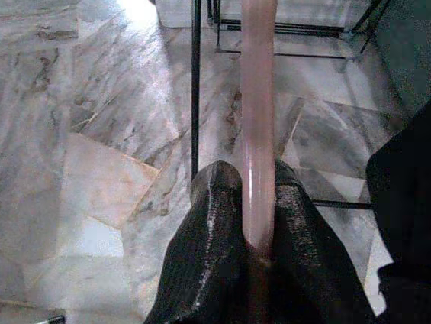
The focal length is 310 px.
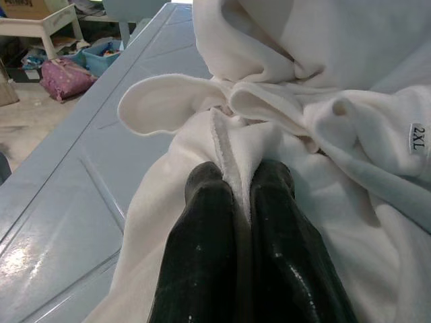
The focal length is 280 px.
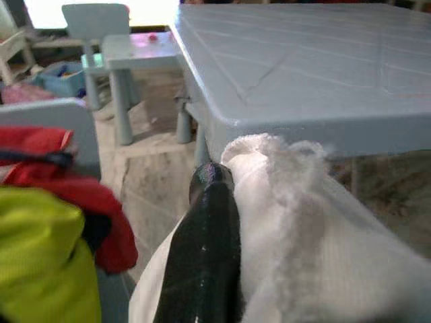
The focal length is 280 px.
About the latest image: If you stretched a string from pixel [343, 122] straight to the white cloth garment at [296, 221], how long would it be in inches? 7.3 in
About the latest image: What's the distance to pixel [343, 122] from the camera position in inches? 9.1 in
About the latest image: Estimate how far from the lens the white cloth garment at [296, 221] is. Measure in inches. 2.8 in
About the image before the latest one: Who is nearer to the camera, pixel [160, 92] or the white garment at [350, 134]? the white garment at [350, 134]
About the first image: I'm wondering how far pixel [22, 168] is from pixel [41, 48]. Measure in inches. 21.3 in
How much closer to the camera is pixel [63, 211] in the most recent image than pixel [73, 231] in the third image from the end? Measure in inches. 20.8 in
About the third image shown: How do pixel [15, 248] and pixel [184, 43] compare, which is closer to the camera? pixel [15, 248]
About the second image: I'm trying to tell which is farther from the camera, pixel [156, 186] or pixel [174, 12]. pixel [174, 12]
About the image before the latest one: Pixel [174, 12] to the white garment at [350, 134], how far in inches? 21.4 in
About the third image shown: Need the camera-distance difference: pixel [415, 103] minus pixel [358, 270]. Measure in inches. 7.5 in
